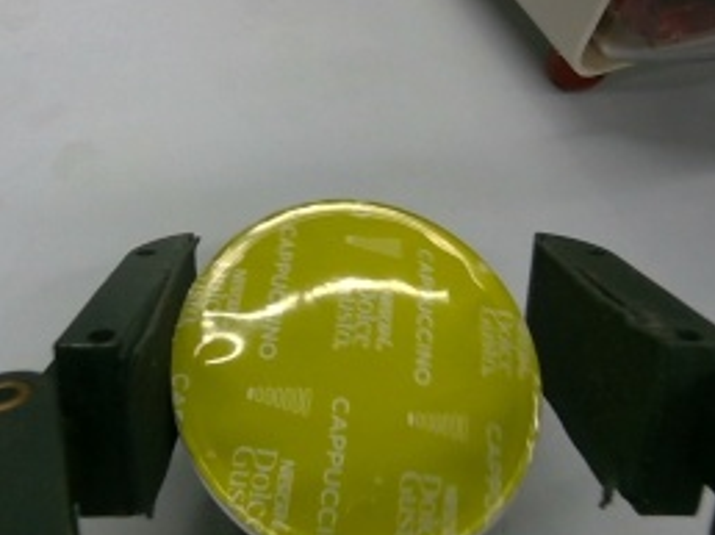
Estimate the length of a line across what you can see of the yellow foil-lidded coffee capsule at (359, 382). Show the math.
True size ≈ 5.0 cm
Edges: (173, 382), (539, 382)
Apparent size = 539 - 173 = 366 px
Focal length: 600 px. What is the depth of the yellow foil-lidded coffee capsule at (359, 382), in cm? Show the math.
Depth = focal length * true size / apparent size = 600 * 5.0 / 366 = 8.2 cm
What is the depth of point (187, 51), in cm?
17.8
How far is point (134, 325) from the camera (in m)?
0.072
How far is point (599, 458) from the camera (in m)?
0.080
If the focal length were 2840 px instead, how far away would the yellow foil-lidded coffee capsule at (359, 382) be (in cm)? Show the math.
Depth = focal length * true size / apparent size = 2840 * 5.0 / 366 = 38.8 cm
